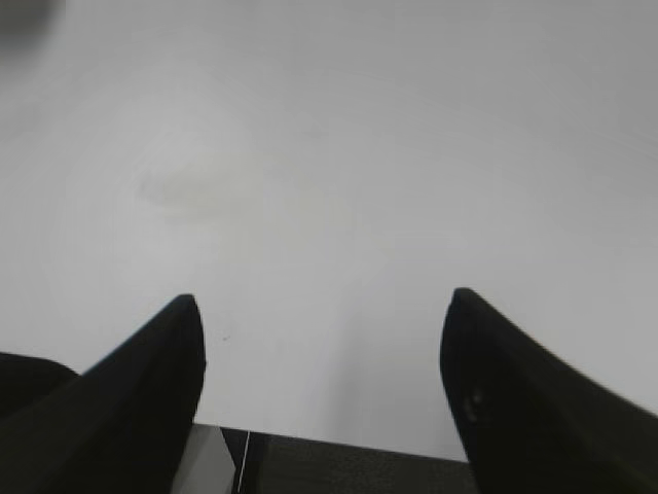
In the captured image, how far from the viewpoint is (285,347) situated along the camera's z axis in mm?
291

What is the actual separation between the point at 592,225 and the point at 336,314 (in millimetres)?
166

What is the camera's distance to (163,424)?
9.5cm

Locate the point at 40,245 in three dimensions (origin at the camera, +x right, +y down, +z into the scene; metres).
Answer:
(-0.167, 0.010, 0.293)

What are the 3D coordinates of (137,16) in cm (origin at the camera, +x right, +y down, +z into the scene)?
(-12.0, -13.1, 31.5)

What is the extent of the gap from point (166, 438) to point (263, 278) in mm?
201

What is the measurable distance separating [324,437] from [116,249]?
0.16m

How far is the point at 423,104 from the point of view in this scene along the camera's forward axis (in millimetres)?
317

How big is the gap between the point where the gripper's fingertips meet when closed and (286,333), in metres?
0.18

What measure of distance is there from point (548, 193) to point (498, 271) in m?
0.06

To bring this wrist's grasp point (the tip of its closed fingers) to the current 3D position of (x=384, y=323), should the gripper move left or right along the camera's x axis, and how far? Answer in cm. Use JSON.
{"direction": "right", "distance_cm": 3.2}

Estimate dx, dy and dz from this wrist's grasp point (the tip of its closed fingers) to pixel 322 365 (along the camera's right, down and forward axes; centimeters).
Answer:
(-0.4, 5.4, 16.9)

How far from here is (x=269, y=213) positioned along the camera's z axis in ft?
0.99

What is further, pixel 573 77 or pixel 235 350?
pixel 573 77

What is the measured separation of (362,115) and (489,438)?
0.25m

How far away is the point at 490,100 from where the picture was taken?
31.9 cm

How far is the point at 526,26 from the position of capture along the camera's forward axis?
1.073 ft

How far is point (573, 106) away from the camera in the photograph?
0.32 metres

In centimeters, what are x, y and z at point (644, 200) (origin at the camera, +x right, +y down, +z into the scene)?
(19.3, -1.7, 31.5)

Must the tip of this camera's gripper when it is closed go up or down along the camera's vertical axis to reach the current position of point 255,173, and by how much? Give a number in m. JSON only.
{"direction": "up", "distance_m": 0.059}

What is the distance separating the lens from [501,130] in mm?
317

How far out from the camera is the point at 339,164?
1.012 ft

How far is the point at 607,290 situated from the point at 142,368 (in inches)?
11.62
